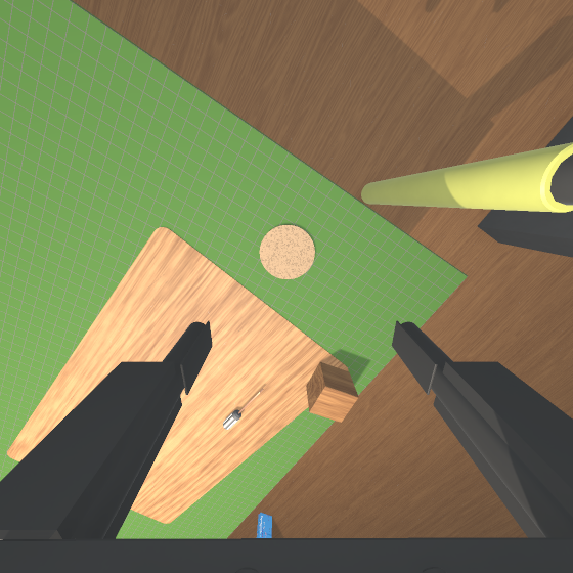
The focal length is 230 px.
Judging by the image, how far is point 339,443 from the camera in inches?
63.88

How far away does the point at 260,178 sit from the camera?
0.329 m

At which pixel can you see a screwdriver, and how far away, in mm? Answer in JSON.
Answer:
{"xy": [235, 415], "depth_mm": 462}

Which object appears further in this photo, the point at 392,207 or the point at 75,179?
the point at 392,207

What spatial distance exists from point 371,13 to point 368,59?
0.430 ft

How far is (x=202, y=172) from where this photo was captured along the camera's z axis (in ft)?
1.069

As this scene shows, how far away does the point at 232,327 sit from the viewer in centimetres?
41.1

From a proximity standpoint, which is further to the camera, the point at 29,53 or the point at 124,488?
the point at 29,53

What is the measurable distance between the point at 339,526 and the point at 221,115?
286.3cm

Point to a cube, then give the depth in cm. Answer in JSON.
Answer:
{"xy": [331, 392], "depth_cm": 38.4}

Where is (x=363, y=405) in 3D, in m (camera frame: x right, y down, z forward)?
(0.500, 0.771, 1.502)

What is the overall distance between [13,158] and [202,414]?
512 mm

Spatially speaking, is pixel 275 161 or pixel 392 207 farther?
pixel 392 207

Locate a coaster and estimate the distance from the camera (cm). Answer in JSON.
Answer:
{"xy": [287, 252], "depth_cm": 36.2}

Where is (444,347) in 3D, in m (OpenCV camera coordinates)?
(0.920, 0.354, 1.351)

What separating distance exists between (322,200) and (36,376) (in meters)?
0.621

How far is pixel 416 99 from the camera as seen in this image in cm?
93.6

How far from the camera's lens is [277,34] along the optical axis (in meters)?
0.862

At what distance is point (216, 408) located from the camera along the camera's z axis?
477 millimetres

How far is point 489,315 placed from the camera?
1281 mm
